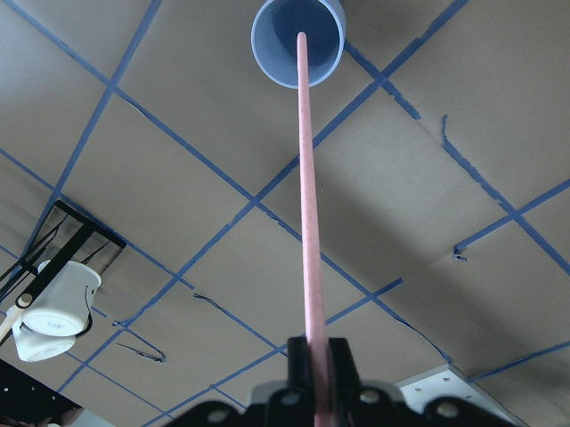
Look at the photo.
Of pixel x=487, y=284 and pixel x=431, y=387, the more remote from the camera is pixel x=431, y=387.
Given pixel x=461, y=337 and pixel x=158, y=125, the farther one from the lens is pixel x=461, y=337.
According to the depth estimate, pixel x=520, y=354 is 64 cm from the camera.
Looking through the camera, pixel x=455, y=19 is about 40 cm away.
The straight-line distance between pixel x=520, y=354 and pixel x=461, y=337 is 9 cm.
